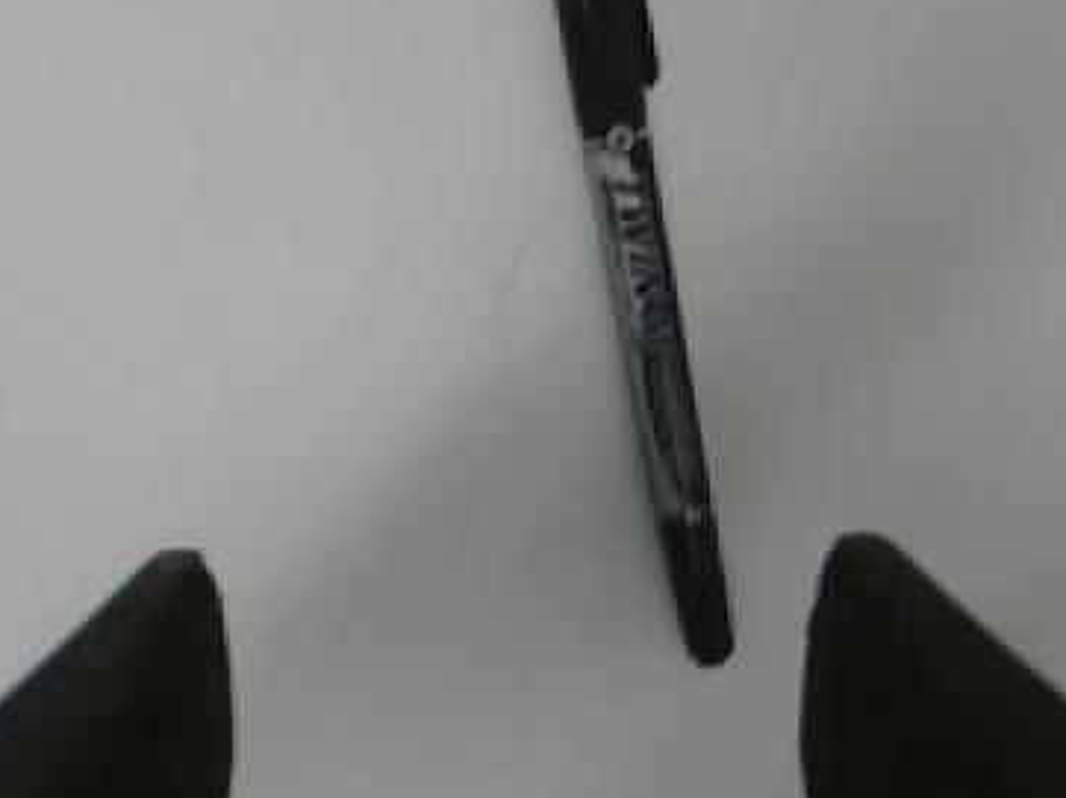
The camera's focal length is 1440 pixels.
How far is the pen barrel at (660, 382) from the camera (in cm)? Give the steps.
True span ≈ 6.5 cm
Edges: (615, 137), (686, 523)
Span in the image = √((686 − 615)² + (523 − 137)²) = 392 px
Depth = focal length × true span ÷ span in the image = 1440 × 6.5 ÷ 392 = 23.9 cm
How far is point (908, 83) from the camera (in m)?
0.235
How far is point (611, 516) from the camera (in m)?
0.246
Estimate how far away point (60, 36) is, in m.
0.219
